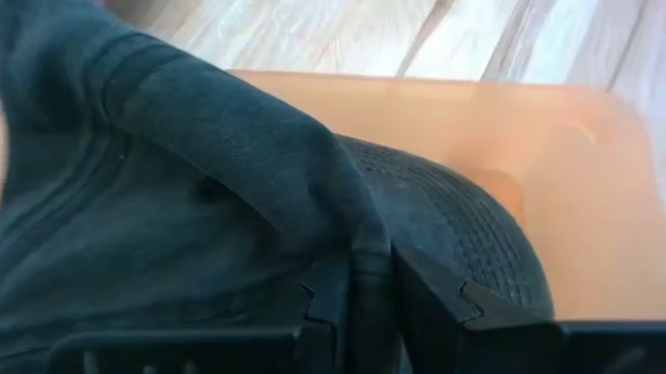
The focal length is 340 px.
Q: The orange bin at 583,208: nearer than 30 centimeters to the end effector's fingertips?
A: Yes.
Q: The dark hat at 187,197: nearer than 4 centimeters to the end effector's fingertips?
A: No.
